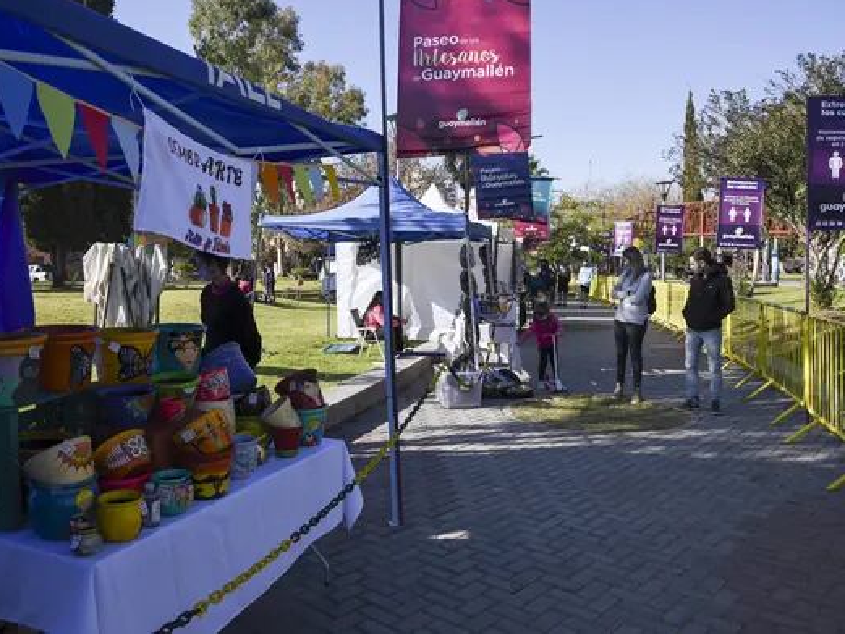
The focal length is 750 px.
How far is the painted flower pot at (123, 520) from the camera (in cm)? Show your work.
Opposite edges: (120, 490), (120, 543)
Physical size ≈ 18.3 cm
Size in the image = 543 - 490 = 53 px
Distance = focal length × physical size / size in the image = 750 × 18.3 / 53 = 259.0 cm
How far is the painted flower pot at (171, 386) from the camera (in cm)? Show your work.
Opposite edges: (150, 378), (198, 378)
Physical size ≈ 21.9 cm
Size in the image = 198 - 150 = 48 px
Distance = focal length × physical size / size in the image = 750 × 21.9 / 48 = 342.2 cm
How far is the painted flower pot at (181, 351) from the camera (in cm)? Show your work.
Opposite edges: (154, 348), (202, 348)
Physical size ≈ 23.8 cm
Size in the image = 202 - 154 = 48 px
Distance = focal length × physical size / size in the image = 750 × 23.8 / 48 = 371.9 cm
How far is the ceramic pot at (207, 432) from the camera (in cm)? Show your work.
Opposite edges: (177, 435), (233, 435)
Physical size ≈ 22.5 cm
Size in the image = 233 - 177 = 56 px
Distance = focal length × physical size / size in the image = 750 × 22.5 / 56 = 301.3 cm
